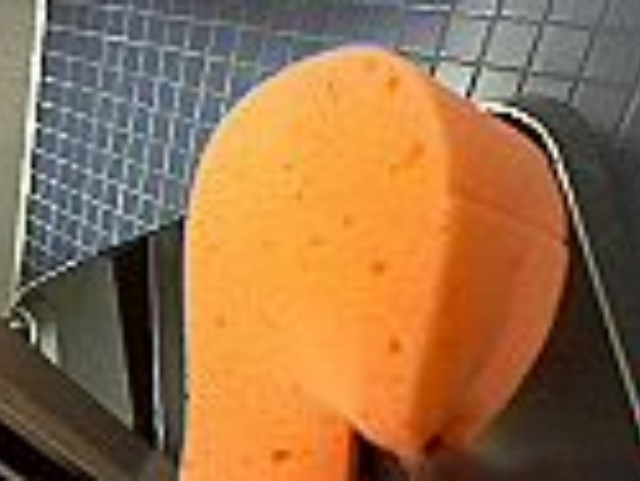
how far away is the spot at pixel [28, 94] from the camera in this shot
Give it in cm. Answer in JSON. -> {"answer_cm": 93.4}
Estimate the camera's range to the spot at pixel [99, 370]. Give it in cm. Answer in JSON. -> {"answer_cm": 47.4}
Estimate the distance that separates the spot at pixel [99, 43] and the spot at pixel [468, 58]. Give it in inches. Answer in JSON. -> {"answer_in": 27.0}
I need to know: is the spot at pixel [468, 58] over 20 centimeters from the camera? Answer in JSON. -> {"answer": true}
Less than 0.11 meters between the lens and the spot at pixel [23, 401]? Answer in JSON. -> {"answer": false}
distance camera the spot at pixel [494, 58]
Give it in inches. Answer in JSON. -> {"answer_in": 19.8}
